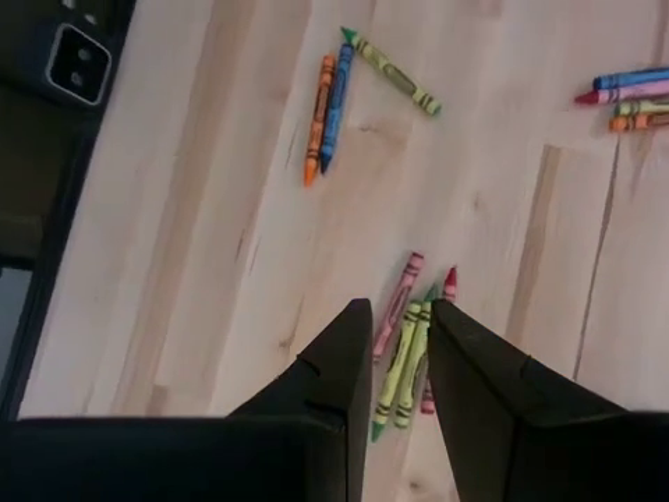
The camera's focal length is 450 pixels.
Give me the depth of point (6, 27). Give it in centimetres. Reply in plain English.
Looking through the camera, point (6, 27) is about 58.8 cm away.
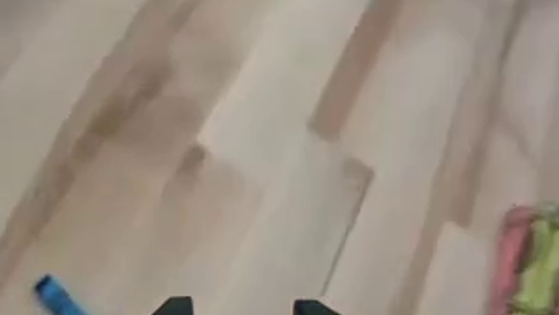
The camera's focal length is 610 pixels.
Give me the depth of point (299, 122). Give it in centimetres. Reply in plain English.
Looking through the camera, point (299, 122) is about 31.9 cm away.
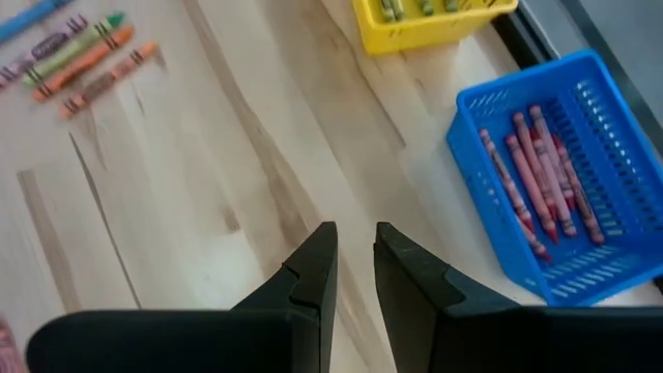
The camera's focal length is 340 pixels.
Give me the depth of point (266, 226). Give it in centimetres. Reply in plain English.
Looking through the camera, point (266, 226) is about 25.2 cm away.
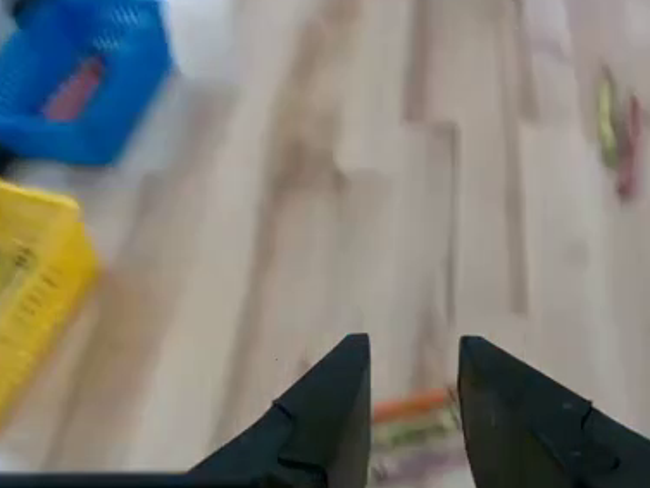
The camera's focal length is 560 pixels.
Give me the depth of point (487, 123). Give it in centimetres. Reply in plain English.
Looking through the camera, point (487, 123) is about 40.5 cm away.
